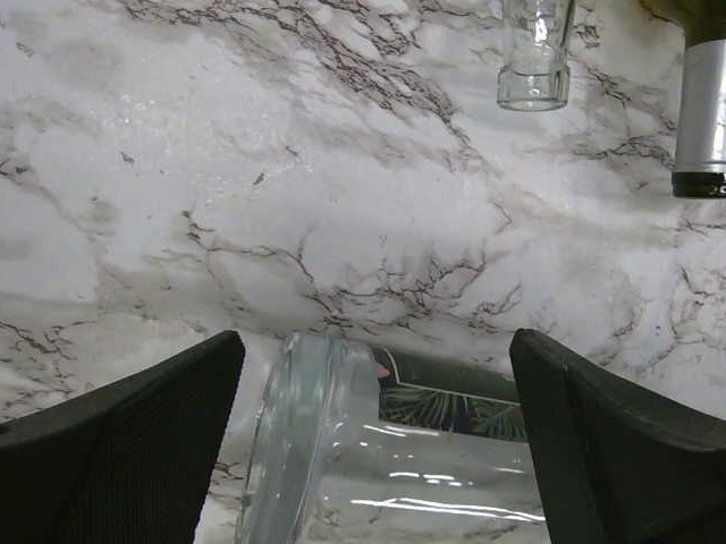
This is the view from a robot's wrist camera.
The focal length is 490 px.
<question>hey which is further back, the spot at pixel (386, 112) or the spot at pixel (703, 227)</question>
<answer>the spot at pixel (703, 227)</answer>
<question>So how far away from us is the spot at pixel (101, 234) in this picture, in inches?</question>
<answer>roughly 8.7 in</answer>
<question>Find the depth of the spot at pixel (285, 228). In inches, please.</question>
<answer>roughly 9.3 in</answer>
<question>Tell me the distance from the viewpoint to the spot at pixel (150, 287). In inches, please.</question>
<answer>roughly 9.0 in</answer>
